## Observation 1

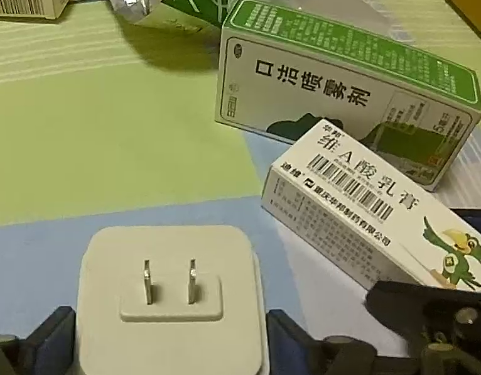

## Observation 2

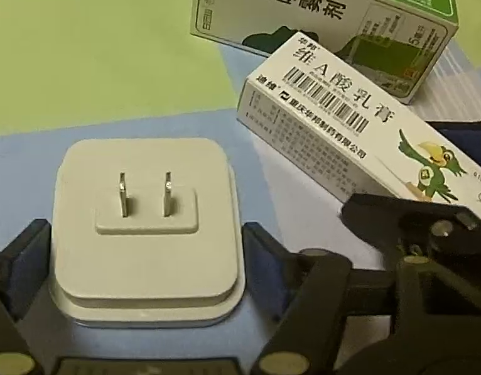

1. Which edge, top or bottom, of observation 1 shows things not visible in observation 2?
top
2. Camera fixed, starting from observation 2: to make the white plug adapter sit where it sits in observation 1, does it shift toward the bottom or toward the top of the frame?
toward the bottom
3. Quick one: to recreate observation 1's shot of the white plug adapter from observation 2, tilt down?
no
